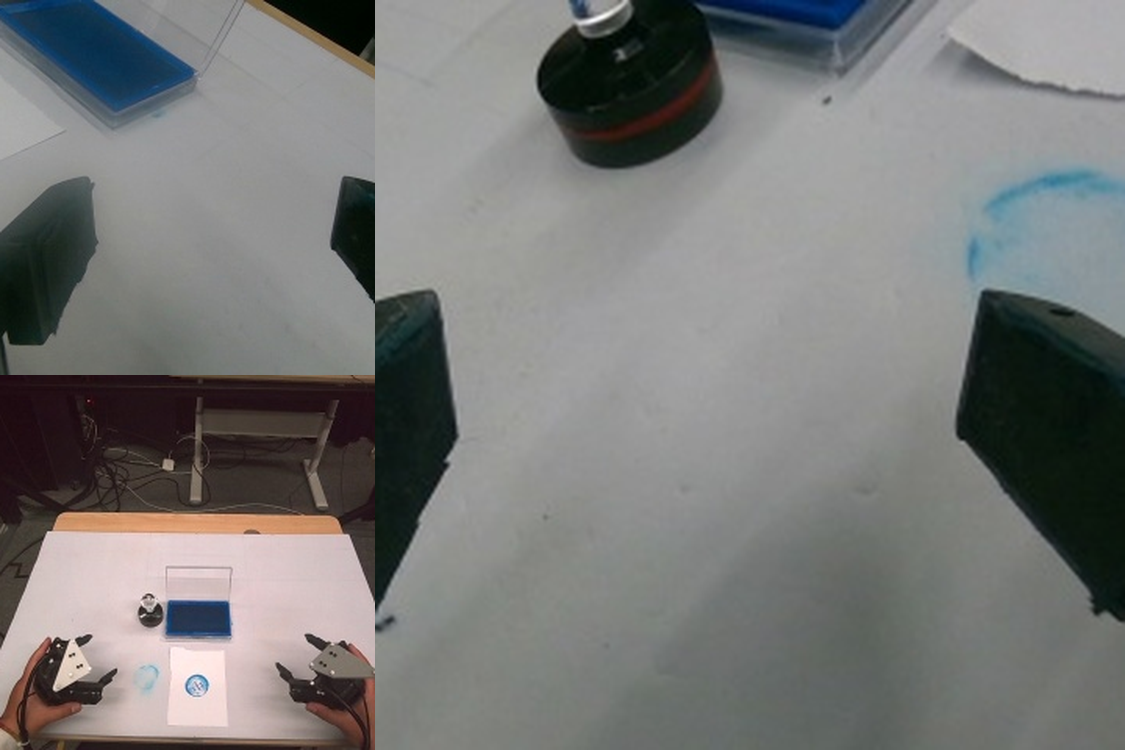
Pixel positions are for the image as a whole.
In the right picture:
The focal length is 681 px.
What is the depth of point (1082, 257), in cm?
14.2
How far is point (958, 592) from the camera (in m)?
0.12
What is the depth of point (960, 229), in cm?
15.5
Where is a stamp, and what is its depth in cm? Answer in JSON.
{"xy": [629, 85], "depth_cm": 18.4}
